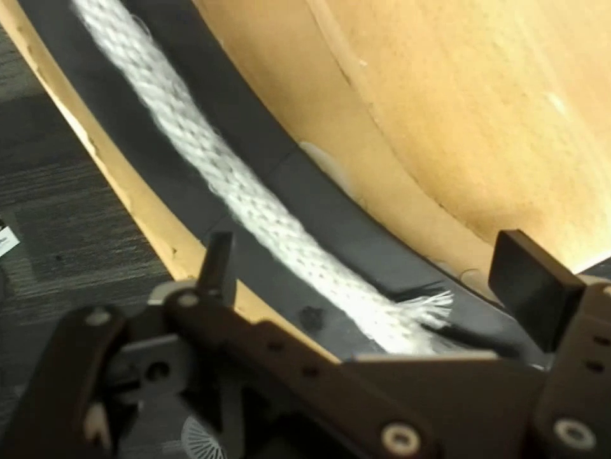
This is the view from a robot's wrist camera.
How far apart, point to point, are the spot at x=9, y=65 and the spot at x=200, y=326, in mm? About 1302 millimetres
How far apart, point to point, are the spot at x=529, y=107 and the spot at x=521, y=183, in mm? About 45 millimetres
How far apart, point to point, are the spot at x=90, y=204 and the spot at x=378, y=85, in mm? About 1076 millimetres
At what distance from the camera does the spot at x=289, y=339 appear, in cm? About 9.1 centimetres
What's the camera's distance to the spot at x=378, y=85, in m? About 0.281 metres
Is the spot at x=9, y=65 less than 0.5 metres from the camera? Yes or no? No
